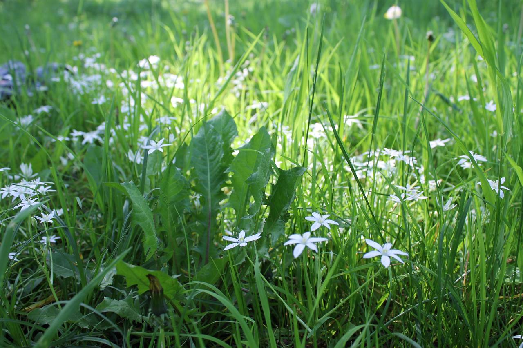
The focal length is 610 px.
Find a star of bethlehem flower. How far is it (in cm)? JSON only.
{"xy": [384, 252], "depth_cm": 51.6}
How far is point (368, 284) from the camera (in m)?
0.650
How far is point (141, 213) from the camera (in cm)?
60.2
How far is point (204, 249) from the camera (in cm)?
65.9
